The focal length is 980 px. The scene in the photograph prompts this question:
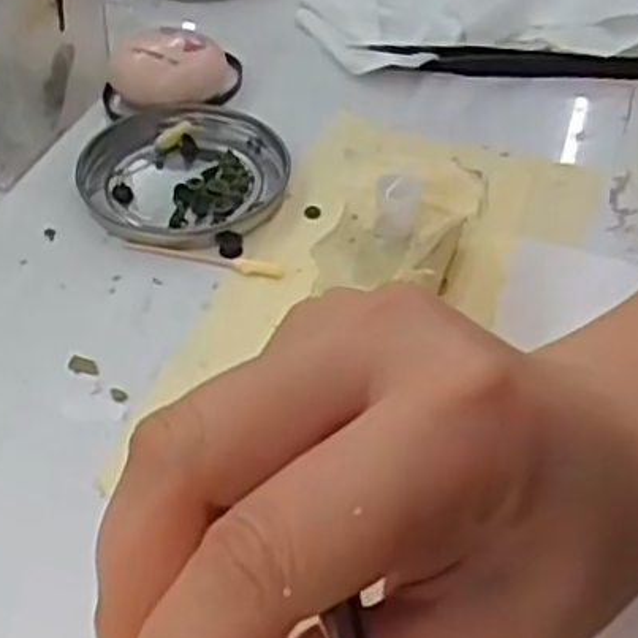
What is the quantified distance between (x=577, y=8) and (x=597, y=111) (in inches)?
2.32

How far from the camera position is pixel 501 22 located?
44.9cm

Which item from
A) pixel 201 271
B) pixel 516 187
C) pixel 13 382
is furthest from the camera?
pixel 516 187

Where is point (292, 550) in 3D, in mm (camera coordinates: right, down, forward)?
(-4, 33, 140)

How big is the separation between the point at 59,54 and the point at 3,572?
21.3 cm

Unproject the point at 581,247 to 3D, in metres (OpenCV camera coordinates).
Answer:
(0.094, -0.026, 0.359)

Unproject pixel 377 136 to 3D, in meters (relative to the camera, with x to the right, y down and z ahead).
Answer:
(0.024, -0.074, 0.397)

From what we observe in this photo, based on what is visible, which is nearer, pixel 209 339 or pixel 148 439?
pixel 148 439

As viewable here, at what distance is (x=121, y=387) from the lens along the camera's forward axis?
0.30 meters

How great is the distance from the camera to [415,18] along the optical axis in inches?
17.91

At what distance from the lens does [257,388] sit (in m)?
0.16

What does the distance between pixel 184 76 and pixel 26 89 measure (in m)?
0.06

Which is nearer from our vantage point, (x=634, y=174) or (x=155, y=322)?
(x=155, y=322)

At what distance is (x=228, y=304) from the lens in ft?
1.08

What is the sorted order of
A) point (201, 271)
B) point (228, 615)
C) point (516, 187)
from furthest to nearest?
point (516, 187), point (201, 271), point (228, 615)

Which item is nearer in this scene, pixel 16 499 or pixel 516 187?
pixel 16 499

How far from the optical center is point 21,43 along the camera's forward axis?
0.36 m

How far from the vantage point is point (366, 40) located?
1.468 ft

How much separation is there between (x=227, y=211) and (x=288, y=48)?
130mm

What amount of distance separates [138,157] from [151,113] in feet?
0.08

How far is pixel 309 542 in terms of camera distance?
0.14 m

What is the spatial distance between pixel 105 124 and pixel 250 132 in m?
0.06

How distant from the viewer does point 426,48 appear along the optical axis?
1.433 ft
